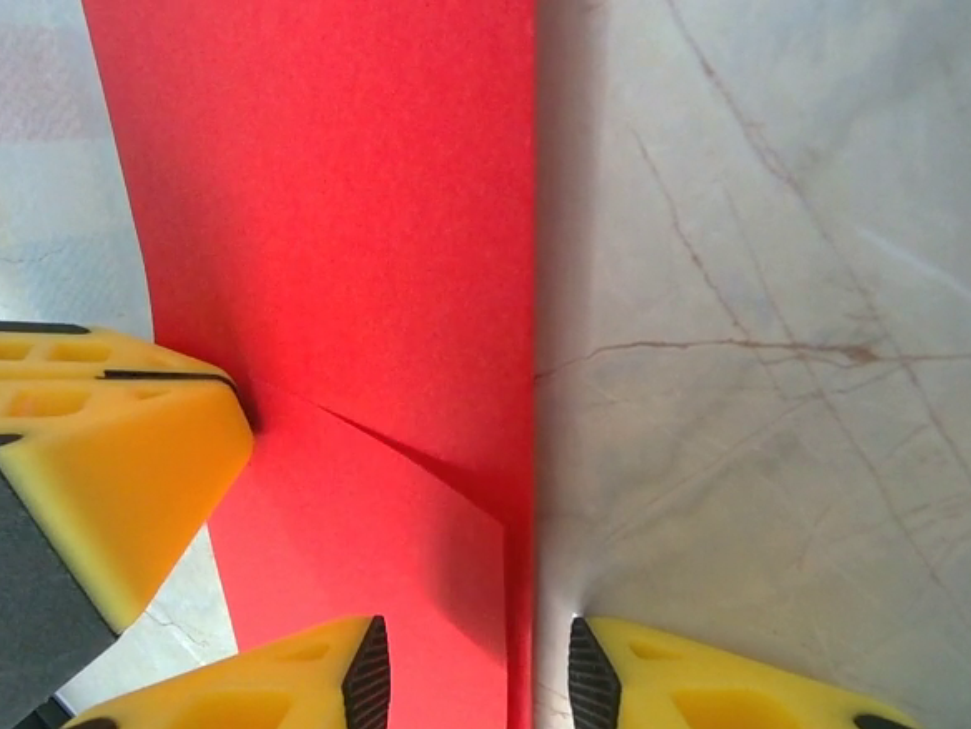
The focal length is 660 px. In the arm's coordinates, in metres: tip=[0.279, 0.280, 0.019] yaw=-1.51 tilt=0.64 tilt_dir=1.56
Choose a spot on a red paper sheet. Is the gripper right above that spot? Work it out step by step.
Red paper sheet: at (328, 157)
Spot straight below the gripper: (507, 620)
Gap right in the picture ≈ -0.028 m
Gap up in the picture ≈ 0.065 m
Picture right, in the arm's axes = (cos(yaw), sin(yaw)) = (cos(-1.51), sin(-1.51)) = (0.061, -0.998)
Picture up, in the arm's axes = (-sin(yaw), cos(yaw)) = (0.998, 0.061)
Move = gap right · picture right + gap up · picture up = -0.028 · (0.061, -0.998) + 0.065 · (0.998, 0.061) = (0.063, 0.032) m
Goal = tip + move = (0.279, 0.280) + (0.063, 0.032) = (0.342, 0.312) m
Distance to move = √(0.063² + 0.032²) = 0.071 m
Lined up (within 0.02 m)? 0.071 ≥ 0.02, so no
